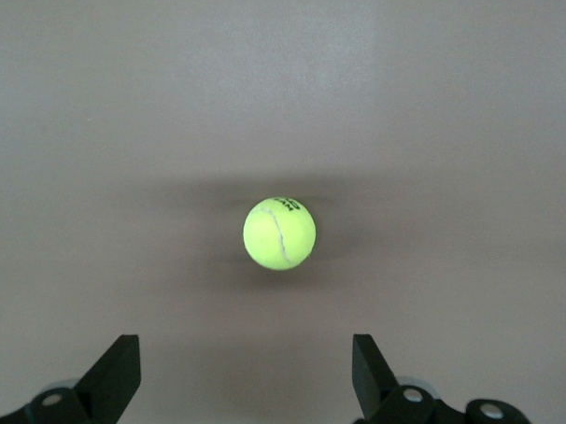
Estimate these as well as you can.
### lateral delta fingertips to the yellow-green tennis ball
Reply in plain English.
My estimate is 0.018 m to the right.

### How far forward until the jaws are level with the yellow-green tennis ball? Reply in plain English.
Approximately 0.147 m.

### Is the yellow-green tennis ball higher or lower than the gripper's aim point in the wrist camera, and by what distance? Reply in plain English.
Nudge it 0.025 m up.

